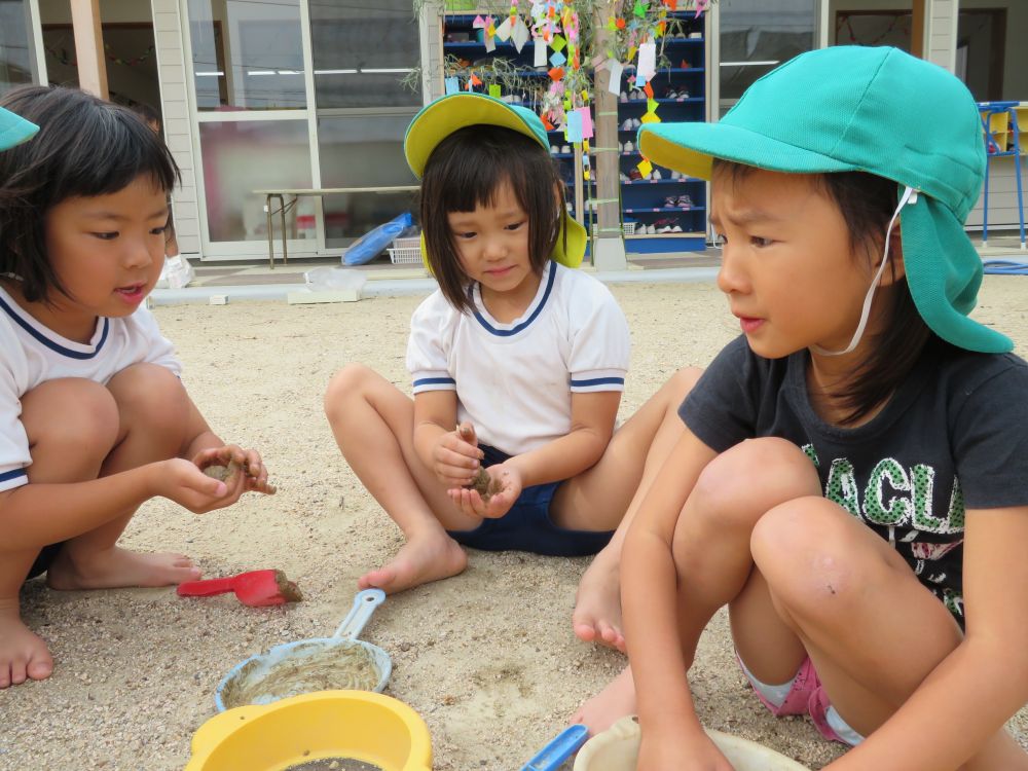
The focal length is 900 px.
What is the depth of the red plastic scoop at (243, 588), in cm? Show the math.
Opposite edges: (177, 588), (299, 588)
Real size: about 18.2 cm
Size in the image = 299 - 177 = 122 px
Depth = focal length * real size / size in the image = 900 * 18.2 / 122 = 134.3 cm
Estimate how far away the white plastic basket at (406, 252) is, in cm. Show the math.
Opposite edges: (386, 251), (421, 251)
Real size: about 24.9 cm
Size in the image = 421 - 386 = 35 px
Depth = focal length * real size / size in the image = 900 * 24.9 / 35 = 640.3 cm
